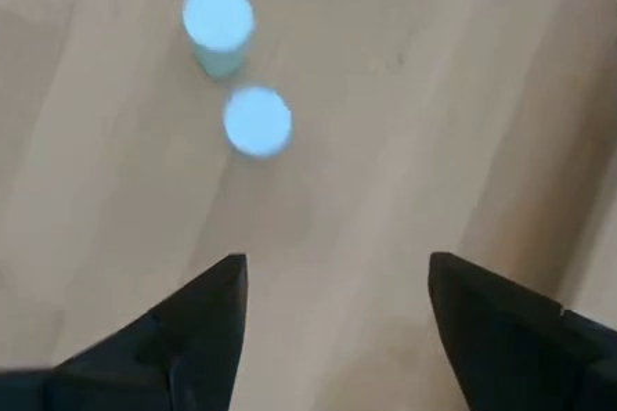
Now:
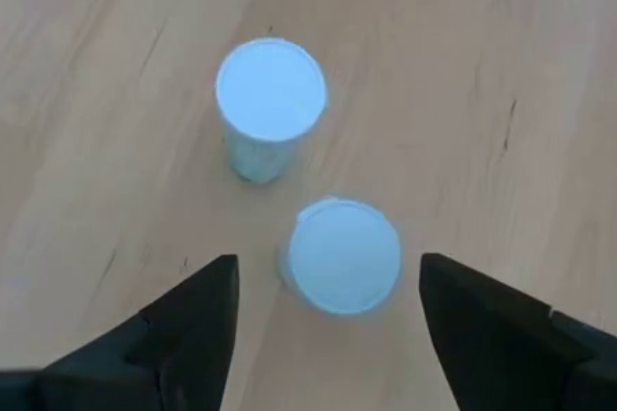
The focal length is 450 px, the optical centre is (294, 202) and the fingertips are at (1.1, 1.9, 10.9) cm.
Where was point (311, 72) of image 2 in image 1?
[244, 8]
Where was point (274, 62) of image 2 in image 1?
[219, 2]
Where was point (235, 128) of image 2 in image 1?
[196, 41]
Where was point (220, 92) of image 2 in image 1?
[185, 17]
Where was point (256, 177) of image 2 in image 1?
[213, 74]
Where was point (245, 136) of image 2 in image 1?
[202, 47]
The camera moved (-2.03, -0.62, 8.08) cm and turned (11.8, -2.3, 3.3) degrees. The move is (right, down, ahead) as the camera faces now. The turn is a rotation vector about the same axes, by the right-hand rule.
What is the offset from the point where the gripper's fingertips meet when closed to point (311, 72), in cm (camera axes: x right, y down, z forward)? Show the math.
Same point in image 1: (244, 8)
Lens distortion: small
Corrected for the turn = (244, 8) rotated by (-11.8, 2.3, -3.3) degrees = (257, 113)
Shift in x = 257 - 311 = -54 px
Pixels from centre = 257 - 294 = -37 px
Depth = (focal length · move right - pixels from centre · move ahead) / shift = (450 · (-2.03) - (-37) · 8.08) / (-54) = (-913.5 - (-298.96)) / (-54) = -614.54 / (-54) = 11.4 cm
Right of the camera = (x - centre x) · depth / focal length = (311 - 294) · 11.4 / 450 = 0.4 cm
Down from the camera = (y - centre y) · depth / focal length = (72 - 202) · 11.4 / 450 = -3.3 cm
From the fingertips = (right, down, depth) - fingertips = (0.4, -3.3, 11.4) - (1.1, 1.9, 10.9) = (-0.7, -5.2, 0.5) cm
Would the fingertips close on that exact spot? no
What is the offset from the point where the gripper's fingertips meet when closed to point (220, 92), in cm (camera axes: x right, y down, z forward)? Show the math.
Same point in image 1: (185, 17)
Lens distortion: small
Corrected for the turn = (185, 17) rotated by (-11.8, 2.3, -3.3) degrees = (203, 125)
Shift in y = 125 - 92 = 33 px
Pixels from centre = 125 - 202 = -77 px
Depth = (focal length · move down - pixels from centre · move ahead) / shift = (450 · (-0.62) - (-77) · 8.08) / 33 = (-279 - (-622.16)) / 33 = 343.16 / 33 = 10.4 cm
Right of the camera = (x - centre x) · depth / focal length = (220 - 294) · 10.4 / 450 = -1.7 cm
Down from the camera = (y - centre y) · depth / focal length = (92 - 202) · 10.4 / 450 = -2.5 cm
From the fingertips = (right, down, depth) - fingertips = (-1.7, -2.5, 10.4) - (1.1, 1.9, 10.9) = (-2.8, -4.4, -0.5) cm
Would the fingertips close on that exact spot? no
